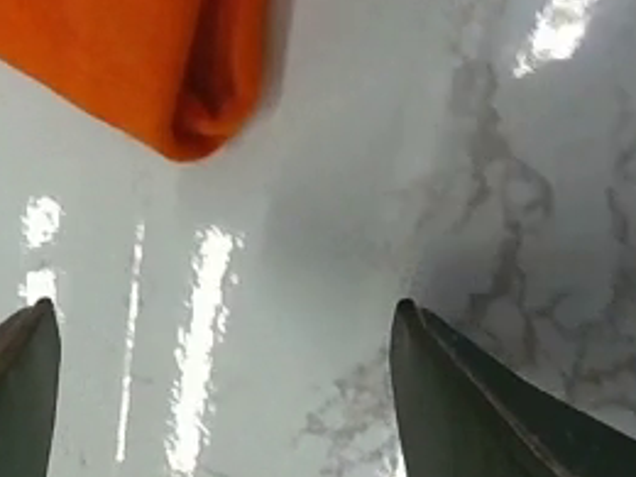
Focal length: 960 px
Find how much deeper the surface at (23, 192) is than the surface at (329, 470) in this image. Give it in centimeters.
2.9 cm
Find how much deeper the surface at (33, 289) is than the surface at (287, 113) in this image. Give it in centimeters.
6.6 cm
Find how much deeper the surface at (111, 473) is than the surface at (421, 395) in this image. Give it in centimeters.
9.3 cm
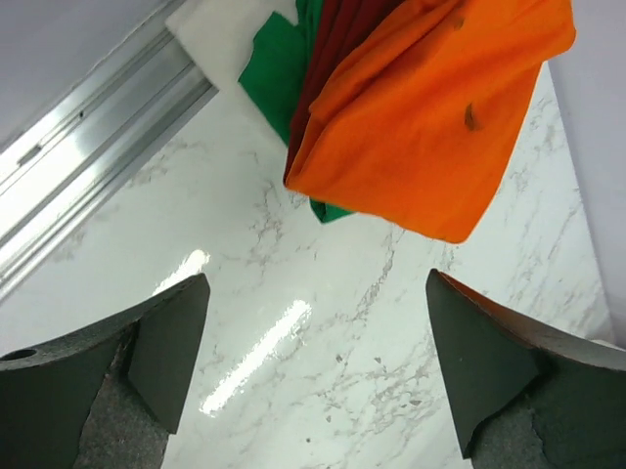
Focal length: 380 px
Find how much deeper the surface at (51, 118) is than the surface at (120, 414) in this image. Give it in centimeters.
15.2 cm
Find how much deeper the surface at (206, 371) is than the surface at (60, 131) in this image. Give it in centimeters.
11.0 cm
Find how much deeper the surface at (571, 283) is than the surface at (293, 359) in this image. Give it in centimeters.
26.1 cm
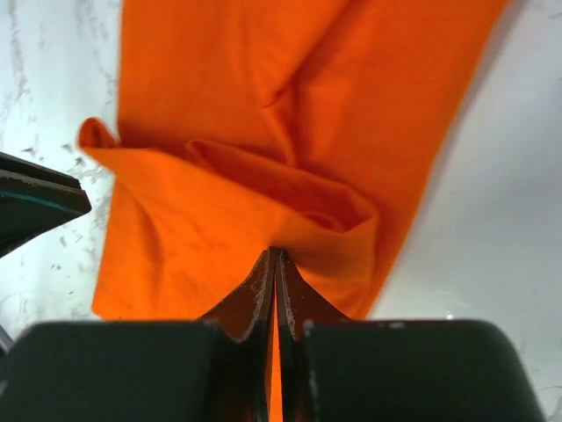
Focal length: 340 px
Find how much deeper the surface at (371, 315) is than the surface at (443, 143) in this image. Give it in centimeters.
3.3 cm
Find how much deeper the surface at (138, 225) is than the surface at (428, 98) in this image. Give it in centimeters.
9.5 cm
